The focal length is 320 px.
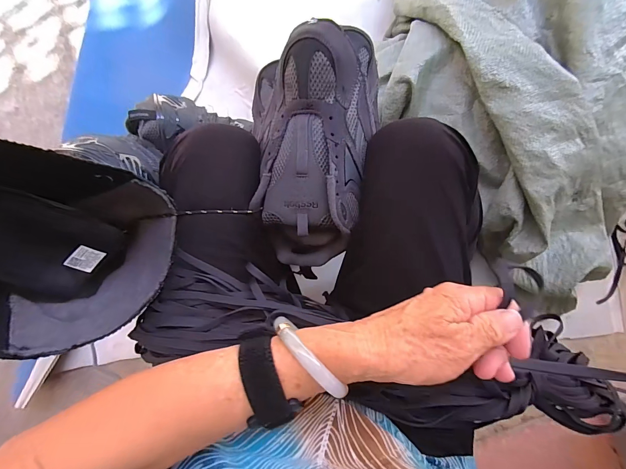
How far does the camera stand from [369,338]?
7.72 inches

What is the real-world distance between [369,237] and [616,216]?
61.2cm

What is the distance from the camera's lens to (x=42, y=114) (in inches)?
32.45

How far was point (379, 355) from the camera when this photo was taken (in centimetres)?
18.9

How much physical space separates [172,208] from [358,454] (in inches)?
11.05

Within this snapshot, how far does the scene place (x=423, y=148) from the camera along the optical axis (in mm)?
290

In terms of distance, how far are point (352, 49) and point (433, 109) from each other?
0.305m

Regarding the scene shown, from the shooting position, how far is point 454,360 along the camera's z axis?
187 millimetres

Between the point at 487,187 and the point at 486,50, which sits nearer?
the point at 486,50

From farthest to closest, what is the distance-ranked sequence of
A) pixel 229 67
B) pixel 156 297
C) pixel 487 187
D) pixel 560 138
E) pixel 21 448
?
pixel 229 67 > pixel 487 187 > pixel 560 138 > pixel 156 297 > pixel 21 448

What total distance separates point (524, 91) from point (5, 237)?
65.5 cm

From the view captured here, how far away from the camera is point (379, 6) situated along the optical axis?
0.788m

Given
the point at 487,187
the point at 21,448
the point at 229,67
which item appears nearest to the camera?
the point at 21,448

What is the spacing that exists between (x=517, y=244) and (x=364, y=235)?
373 mm

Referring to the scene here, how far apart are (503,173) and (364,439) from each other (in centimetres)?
48.9

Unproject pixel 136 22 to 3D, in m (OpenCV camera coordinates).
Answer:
(-0.446, -0.537, 0.811)

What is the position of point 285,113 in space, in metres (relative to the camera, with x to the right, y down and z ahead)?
(-0.028, -0.127, 0.336)

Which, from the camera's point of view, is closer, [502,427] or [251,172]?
[251,172]

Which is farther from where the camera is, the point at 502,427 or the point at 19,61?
the point at 19,61

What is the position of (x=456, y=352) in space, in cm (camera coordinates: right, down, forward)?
(8.5, 7.0, 18.7)

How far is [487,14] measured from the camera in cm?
53.5

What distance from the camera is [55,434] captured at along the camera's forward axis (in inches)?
7.13

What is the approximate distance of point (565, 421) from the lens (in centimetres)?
26.8
